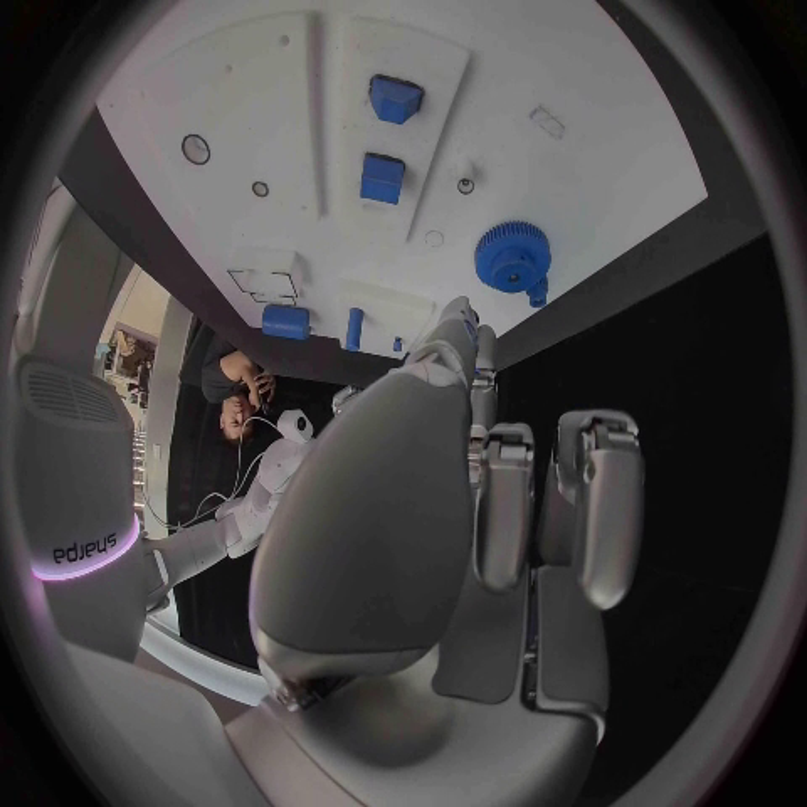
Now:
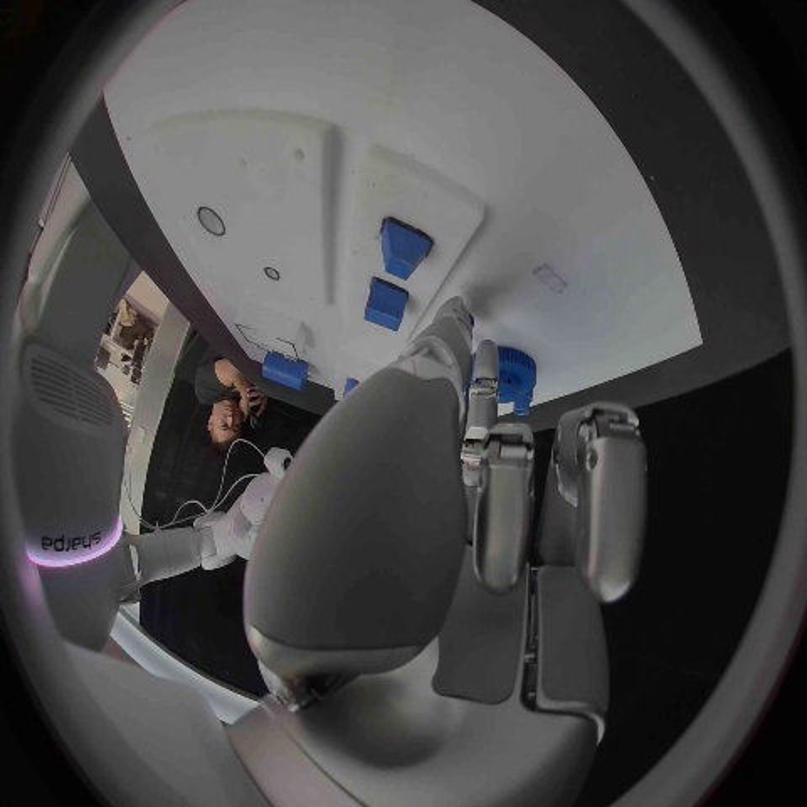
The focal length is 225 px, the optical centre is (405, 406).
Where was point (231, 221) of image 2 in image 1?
[215, 139]
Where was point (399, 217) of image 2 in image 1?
[386, 73]
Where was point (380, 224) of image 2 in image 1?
[368, 85]
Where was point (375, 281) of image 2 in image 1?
[368, 157]
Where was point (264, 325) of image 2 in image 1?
[257, 262]
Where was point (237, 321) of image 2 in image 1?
[230, 267]
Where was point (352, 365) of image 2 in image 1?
[354, 292]
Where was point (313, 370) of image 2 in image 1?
[314, 318]
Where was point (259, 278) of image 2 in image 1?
[248, 202]
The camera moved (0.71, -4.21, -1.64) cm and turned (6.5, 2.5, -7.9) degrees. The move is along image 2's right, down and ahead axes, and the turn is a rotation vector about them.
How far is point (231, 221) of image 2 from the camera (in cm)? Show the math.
Match in image 1: (215, 139)
Lens distortion: too large to triangulate
Depth by eye ~ 9.2 cm
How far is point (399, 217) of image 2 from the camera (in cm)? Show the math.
Match in image 1: (386, 73)
Lens distortion: too large to triangulate
Depth by eye ~ 8.4 cm
